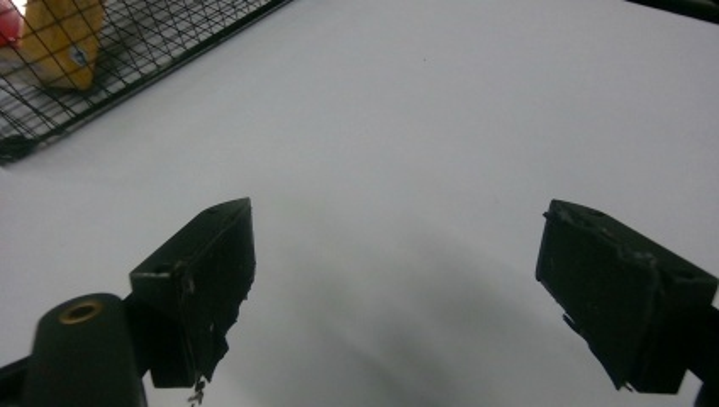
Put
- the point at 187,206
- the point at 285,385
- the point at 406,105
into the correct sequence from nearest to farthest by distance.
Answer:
1. the point at 285,385
2. the point at 187,206
3. the point at 406,105

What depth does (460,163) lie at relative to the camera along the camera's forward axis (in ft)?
0.720

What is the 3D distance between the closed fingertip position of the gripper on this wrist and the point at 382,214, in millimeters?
86

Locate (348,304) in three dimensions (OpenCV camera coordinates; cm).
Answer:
(-0.5, 4.7, 17.0)

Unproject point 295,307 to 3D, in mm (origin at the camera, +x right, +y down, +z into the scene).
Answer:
(-29, 48, 169)

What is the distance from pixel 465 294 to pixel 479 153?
0.303 ft

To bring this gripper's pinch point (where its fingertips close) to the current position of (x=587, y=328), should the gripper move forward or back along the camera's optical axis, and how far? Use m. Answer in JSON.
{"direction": "back", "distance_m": 0.036}

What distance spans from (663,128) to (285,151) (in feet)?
0.798

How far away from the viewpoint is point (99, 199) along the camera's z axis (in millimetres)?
204

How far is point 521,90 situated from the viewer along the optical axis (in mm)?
259

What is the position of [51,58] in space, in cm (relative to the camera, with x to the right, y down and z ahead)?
(-18.2, -8.6, 21.7)

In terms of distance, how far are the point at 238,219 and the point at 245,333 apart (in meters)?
0.100

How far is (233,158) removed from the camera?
0.222 m

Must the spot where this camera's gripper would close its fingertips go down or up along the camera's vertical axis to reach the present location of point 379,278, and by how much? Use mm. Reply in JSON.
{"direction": "down", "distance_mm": 30}

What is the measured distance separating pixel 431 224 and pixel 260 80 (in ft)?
0.537

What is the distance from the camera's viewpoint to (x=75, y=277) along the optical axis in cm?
17.7

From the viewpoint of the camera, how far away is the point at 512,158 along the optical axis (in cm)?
22.2

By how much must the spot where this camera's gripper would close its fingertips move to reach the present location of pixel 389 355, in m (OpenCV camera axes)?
(0.004, 0.058, 0.044)

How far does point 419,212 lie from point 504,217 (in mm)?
45

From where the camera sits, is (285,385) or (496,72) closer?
(285,385)

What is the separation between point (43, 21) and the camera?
0.686 ft

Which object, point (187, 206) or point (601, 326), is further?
point (187, 206)

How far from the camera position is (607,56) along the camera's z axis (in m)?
0.283

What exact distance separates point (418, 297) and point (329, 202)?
70 mm

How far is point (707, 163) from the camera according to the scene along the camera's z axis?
0.219m

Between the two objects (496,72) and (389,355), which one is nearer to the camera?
(389,355)

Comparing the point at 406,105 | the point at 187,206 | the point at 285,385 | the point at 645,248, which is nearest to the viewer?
the point at 645,248
